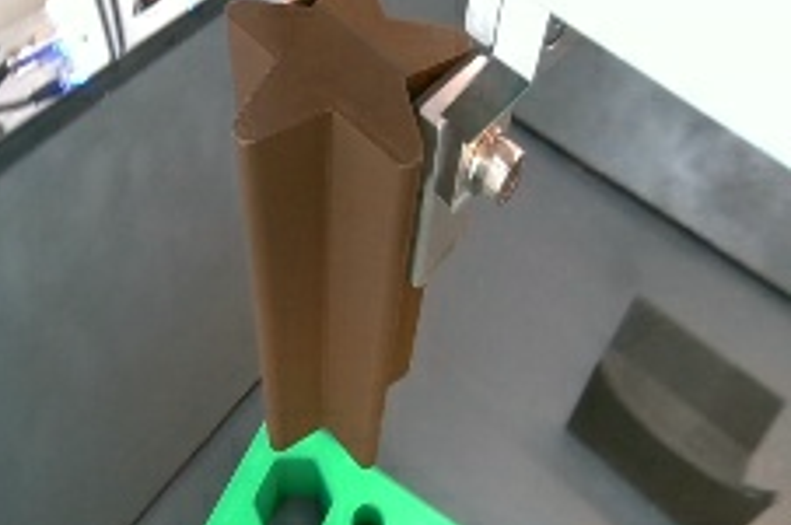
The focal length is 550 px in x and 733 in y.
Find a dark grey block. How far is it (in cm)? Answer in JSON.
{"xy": [670, 414], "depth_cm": 44.4}
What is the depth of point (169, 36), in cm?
44.7
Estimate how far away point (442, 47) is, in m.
0.123
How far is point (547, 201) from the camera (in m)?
0.571
